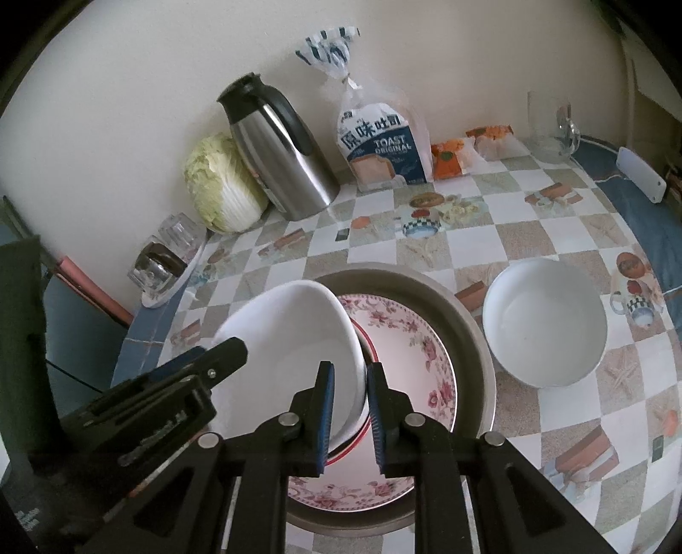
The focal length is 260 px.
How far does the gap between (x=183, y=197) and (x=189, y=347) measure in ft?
1.423

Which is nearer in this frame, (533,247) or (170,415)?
(170,415)

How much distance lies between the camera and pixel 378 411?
0.269 ft

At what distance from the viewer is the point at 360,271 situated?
9.51 inches

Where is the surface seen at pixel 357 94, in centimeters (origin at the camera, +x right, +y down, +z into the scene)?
(1.8, -30.5, 30.0)

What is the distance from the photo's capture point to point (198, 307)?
0.437 metres

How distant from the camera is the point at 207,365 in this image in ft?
0.379

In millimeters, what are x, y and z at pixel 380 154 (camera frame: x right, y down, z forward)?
(52, -218, 345)

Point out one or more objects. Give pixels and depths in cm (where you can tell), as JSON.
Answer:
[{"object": "white bowl", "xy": [298, 336], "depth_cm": 17.2}, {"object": "floral plate", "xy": [417, 341], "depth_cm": 20.2}, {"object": "metal pan", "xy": [469, 324], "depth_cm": 17.9}, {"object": "glass mug", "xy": [549, 127]}]

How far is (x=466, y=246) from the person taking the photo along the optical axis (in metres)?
0.283

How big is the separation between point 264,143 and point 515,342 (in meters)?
0.425

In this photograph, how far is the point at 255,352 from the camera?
17.1 cm

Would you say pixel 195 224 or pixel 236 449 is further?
pixel 195 224

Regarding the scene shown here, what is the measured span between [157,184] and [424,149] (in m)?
0.666

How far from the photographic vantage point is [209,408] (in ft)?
0.278

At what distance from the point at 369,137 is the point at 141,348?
634 millimetres

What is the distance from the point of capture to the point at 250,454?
6.0 centimetres

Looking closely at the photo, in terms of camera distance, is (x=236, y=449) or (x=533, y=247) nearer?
(x=236, y=449)
